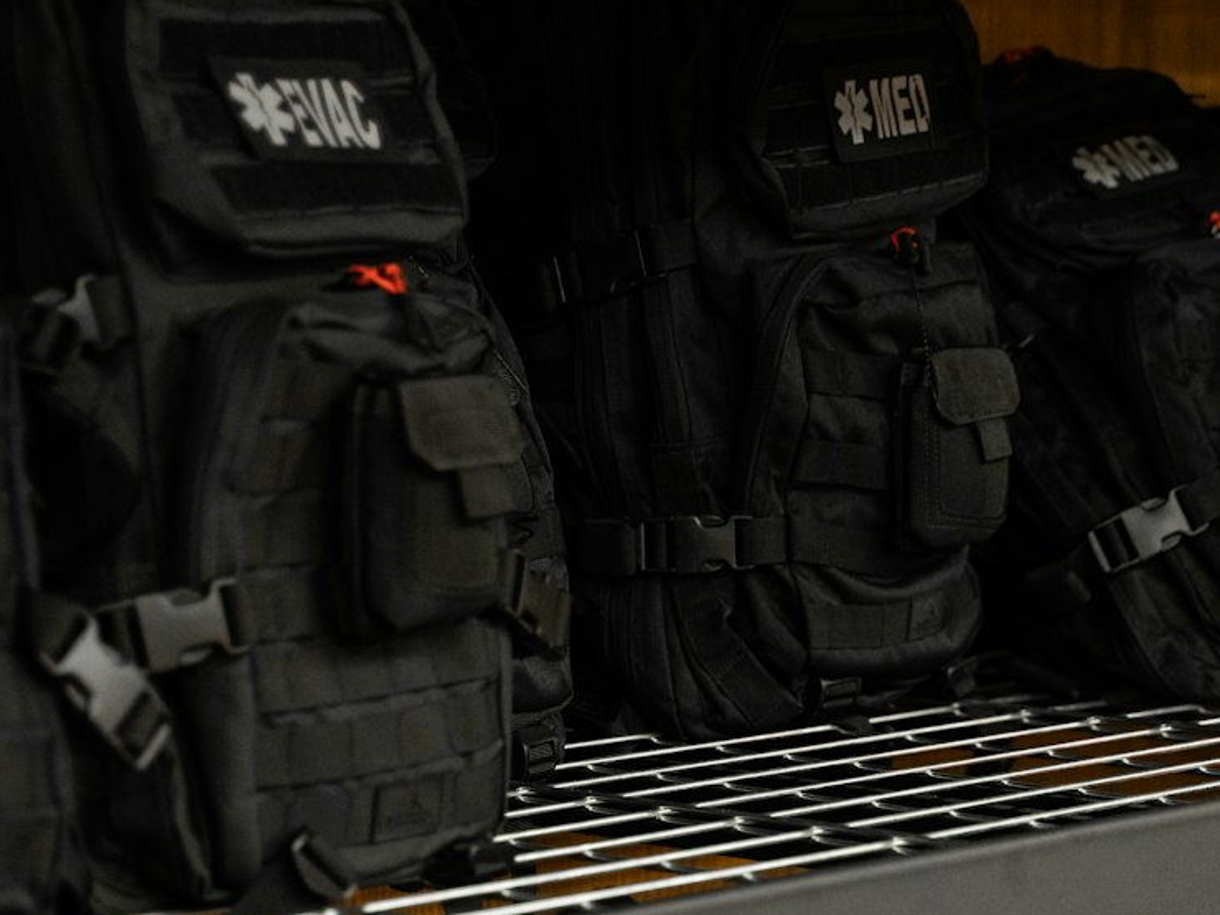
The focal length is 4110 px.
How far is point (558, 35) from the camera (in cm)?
215.9
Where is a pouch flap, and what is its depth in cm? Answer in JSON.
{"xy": [286, 112], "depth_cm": 182.0}
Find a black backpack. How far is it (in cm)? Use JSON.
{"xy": [469, 114], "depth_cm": 209.9}
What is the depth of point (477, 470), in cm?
181.0
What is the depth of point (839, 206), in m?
2.162
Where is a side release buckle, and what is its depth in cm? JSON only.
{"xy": [109, 693], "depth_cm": 174.8}
